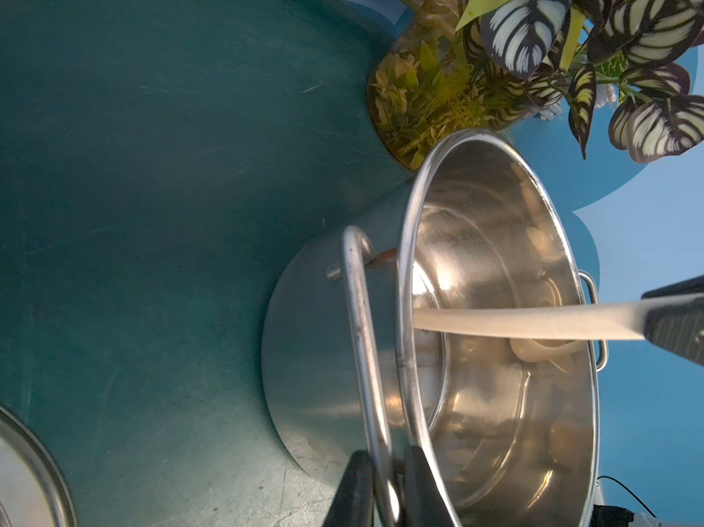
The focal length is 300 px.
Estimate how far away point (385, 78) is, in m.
0.34
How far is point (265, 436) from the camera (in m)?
0.23
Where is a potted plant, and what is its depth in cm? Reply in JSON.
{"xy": [512, 46], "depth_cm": 20.3}
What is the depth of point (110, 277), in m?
0.18
